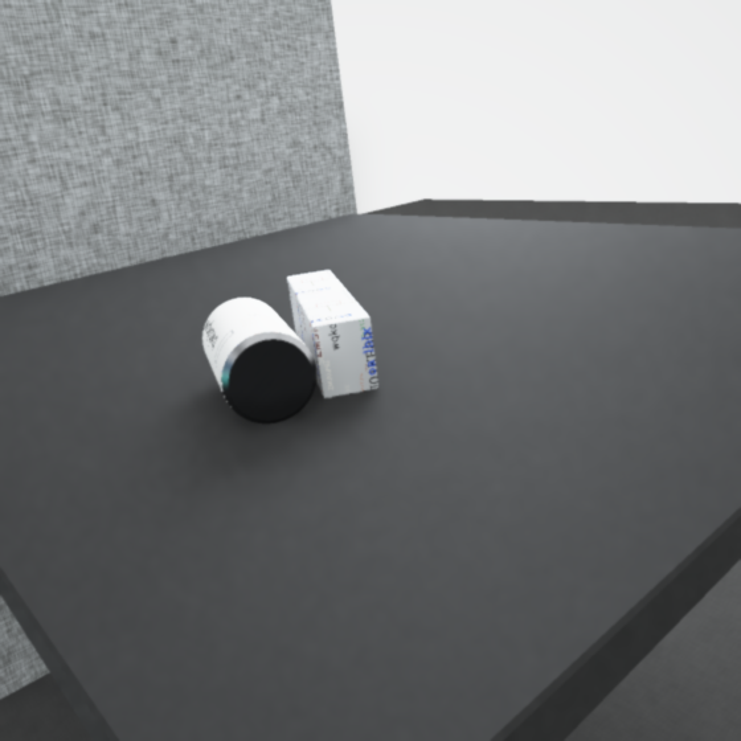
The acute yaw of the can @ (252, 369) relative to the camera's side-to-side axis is 71°.
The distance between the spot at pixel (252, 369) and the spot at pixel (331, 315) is 8.5cm.
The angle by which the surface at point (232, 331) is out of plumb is 61°.
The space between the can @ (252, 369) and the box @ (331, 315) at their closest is 0.7cm.
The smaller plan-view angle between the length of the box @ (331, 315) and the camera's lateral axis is 78°.
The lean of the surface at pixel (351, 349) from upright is 0°.
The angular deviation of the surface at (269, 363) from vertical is 0°.
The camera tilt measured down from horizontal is 20°.
